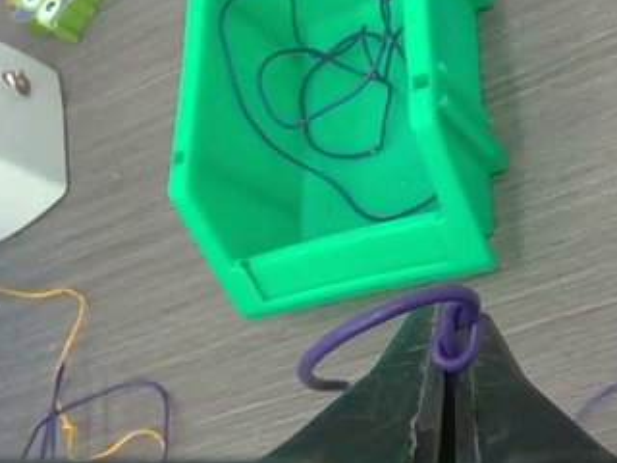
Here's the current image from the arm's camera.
Q: Of the point at (145,317) and the point at (440,49), which one is farther from the camera?
A: point at (145,317)
Q: Estimate depth: the point at (421,29). I need it in cm. Just the number.
A: 31.0
Q: farther from camera: the point at (429,105) or the point at (309,145)?
A: point at (309,145)
Q: Work out how far the point at (151,197) is from the camera's viewpoint. I need it in cm. Just the number.
A: 48.5
Q: Distance of the point at (442,321) from the lens? I need it in cm. Just the number.
A: 13.1
Q: Measure how far the point at (309,145) and the point at (151,197) are from each other. I need it in cm. Just the number.
A: 10.6
Q: Please determine how far apart the point at (421,29) and the point at (145,317) are. I need it in cm. Just the number.
A: 22.6
